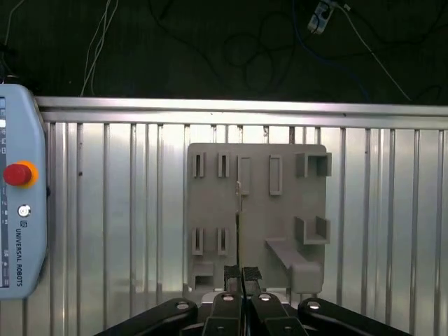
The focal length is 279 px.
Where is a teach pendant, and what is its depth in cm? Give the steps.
Pixel: (21, 232)
Endpoints: (23, 87), (23, 298)
Size in pixels = 298 - 87 = 211 px
Actual size ≈ 29.0 cm
Distance = focal length × actual size / size in pixels = 279 × 29.0 / 211 = 38.3 cm
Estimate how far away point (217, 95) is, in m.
1.239
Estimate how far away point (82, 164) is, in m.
0.411
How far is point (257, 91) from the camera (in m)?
1.246
